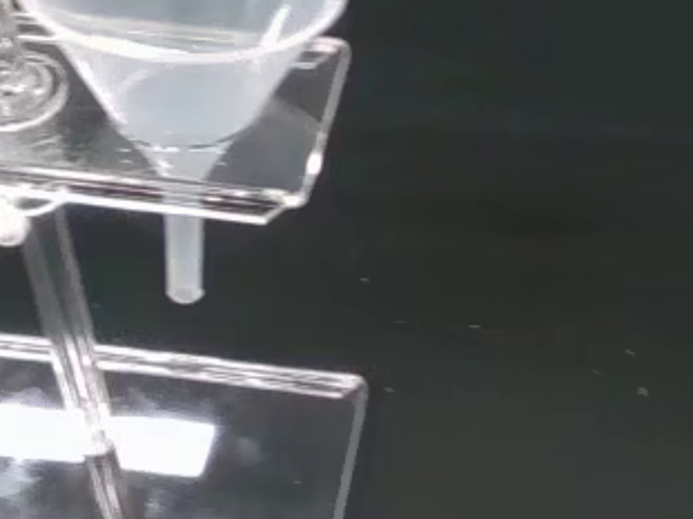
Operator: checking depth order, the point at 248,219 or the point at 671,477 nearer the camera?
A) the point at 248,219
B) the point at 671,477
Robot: A) the point at 248,219
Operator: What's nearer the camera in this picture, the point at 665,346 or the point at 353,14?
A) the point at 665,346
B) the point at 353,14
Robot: A) the point at 665,346
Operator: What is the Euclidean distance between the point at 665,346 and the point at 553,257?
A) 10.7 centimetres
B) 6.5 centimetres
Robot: B) 6.5 centimetres
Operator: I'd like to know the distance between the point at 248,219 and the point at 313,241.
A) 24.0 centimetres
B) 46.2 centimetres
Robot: A) 24.0 centimetres
